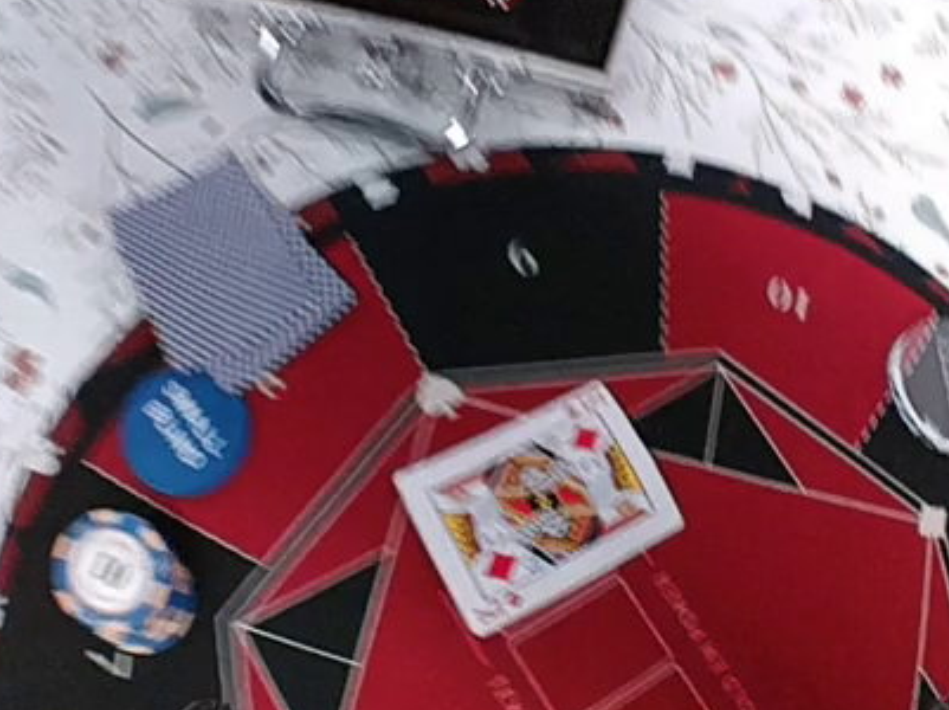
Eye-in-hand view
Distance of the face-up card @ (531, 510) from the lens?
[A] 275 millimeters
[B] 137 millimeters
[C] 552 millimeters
[A]
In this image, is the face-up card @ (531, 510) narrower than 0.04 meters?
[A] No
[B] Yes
[A]
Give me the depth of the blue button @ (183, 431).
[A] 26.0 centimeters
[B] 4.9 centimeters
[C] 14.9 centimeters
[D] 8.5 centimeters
[A]
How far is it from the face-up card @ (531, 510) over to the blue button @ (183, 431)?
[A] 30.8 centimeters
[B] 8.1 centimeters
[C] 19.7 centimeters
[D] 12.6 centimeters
[D]
